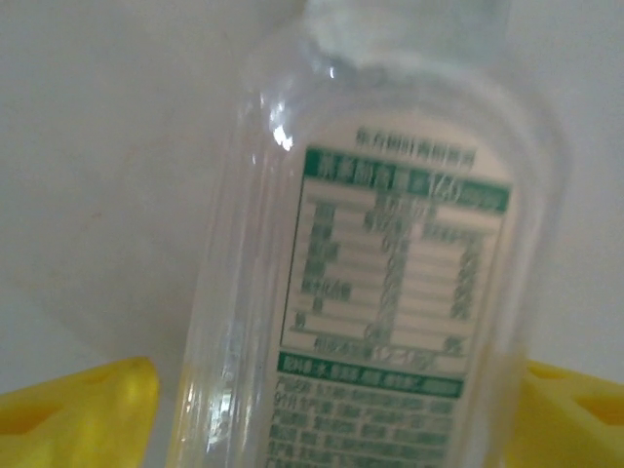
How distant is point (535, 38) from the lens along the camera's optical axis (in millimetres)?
110

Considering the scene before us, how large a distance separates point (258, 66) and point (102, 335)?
0.090m

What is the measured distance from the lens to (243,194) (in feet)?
0.357

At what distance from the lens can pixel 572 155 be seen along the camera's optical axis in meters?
0.113

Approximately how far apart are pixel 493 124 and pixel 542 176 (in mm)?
22

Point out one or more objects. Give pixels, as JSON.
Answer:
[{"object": "green-print bottle", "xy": [390, 292]}]

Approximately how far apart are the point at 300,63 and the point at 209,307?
0.074 meters

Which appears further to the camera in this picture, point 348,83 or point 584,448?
point 348,83

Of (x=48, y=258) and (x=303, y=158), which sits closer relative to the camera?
(x=303, y=158)

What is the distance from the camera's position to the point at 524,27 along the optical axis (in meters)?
0.110

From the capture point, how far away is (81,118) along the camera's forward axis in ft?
0.351

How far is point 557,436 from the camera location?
6.6 cm

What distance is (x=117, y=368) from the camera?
84mm

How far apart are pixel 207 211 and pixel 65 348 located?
0.058 m

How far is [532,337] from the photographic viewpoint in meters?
0.116

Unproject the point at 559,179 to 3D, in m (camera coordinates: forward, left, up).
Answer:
(0.113, -0.074, 0.016)

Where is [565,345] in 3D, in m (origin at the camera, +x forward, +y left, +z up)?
(0.117, -0.078, -0.034)
